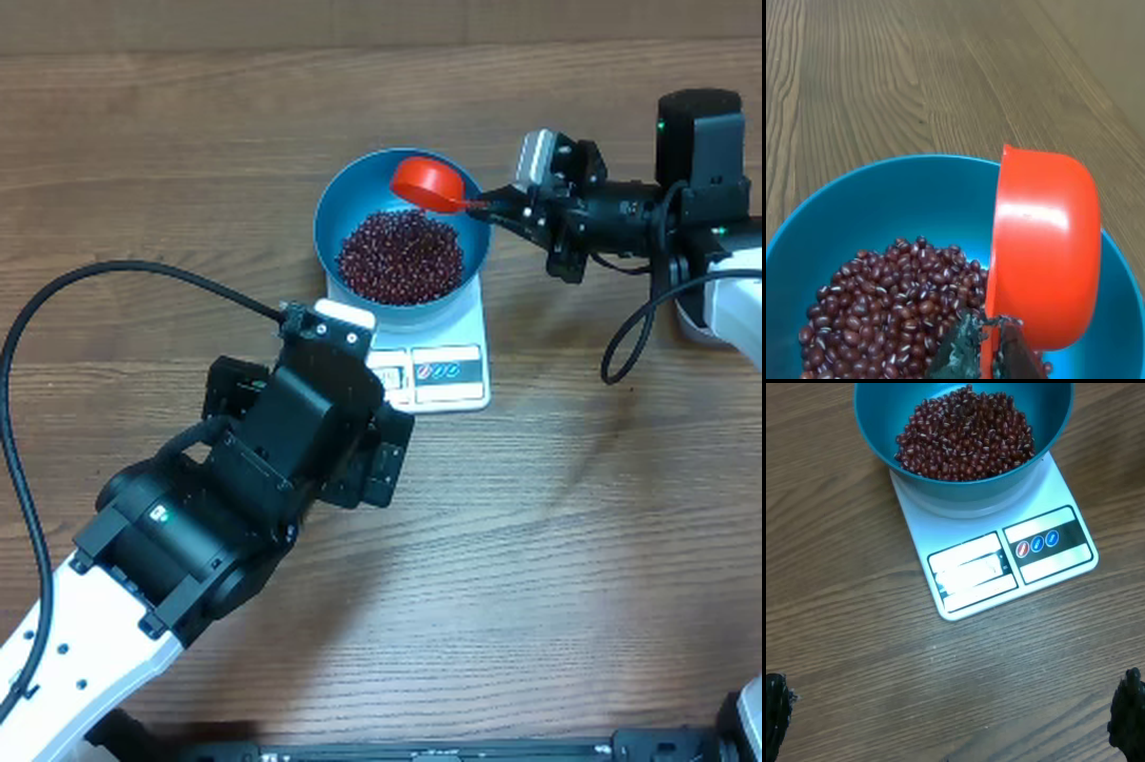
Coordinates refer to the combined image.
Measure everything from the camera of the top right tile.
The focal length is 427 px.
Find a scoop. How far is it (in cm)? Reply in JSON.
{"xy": [1047, 251], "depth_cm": 12.1}
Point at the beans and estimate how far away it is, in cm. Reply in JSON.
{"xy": [889, 316], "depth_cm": 21.3}
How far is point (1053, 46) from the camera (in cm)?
64.1
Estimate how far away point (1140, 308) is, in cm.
19.2
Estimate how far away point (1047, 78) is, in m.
0.56
